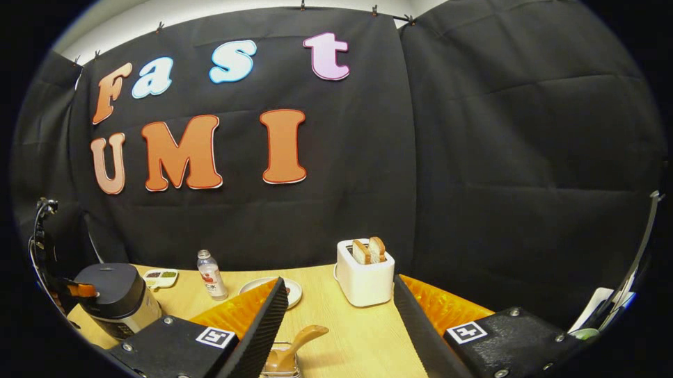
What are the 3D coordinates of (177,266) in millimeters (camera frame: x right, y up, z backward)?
(-711, -403, -756)

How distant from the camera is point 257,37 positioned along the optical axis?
0.682 meters

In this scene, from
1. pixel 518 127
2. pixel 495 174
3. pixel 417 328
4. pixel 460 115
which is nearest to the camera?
pixel 417 328

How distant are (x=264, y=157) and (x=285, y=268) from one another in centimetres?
52.1

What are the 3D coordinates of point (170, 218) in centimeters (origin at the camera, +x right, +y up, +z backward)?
(-67.9, -14.4, -72.3)

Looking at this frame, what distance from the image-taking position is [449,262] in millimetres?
740

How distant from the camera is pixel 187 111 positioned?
0.672 meters

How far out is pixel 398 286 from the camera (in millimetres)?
134

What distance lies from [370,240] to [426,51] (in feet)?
3.022

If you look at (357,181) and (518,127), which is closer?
(518,127)

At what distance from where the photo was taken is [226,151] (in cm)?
74.2

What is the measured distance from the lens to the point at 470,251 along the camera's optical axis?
655 millimetres

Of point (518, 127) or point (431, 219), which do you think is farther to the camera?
point (431, 219)

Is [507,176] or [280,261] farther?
[280,261]

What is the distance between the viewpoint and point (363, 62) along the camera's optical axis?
2.670 ft

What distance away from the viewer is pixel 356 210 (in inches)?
35.17

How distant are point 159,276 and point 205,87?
0.898 metres

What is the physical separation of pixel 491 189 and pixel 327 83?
2.448 feet

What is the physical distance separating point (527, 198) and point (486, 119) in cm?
31.8

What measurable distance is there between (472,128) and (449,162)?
17.0cm

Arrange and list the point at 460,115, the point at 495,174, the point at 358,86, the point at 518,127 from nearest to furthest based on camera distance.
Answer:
the point at 518,127 < the point at 495,174 < the point at 460,115 < the point at 358,86

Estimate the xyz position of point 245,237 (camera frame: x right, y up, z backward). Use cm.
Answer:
(-35.9, -21.9, -80.9)

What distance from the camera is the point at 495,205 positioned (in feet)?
1.881
